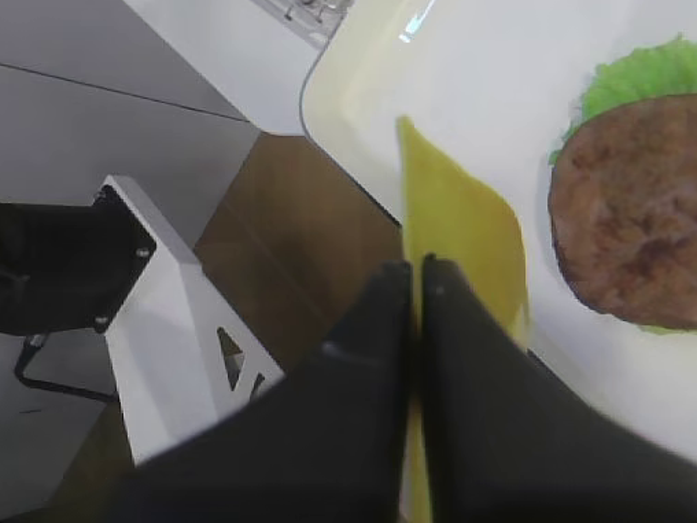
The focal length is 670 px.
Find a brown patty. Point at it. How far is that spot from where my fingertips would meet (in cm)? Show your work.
Where the fingertips would meet: pixel (417, 358), depth ≈ 11.9 cm
Brown patty: pixel (681, 192), depth ≈ 25.0 cm
Forward = object depth - fingertip depth = 25.0 - 11.9 = 13.1 cm
Right of the fingertips ≈ 9.8 cm
Down from the fingertips ≈ -2.6 cm
Distance = sqrt(forward^2 + right^2 + down^2) = sqrt(13.1^2 + 9.8^2 + (-2.6)^2) = 16.6 cm
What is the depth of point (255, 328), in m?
1.49
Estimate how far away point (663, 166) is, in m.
0.26
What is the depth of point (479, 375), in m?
0.08
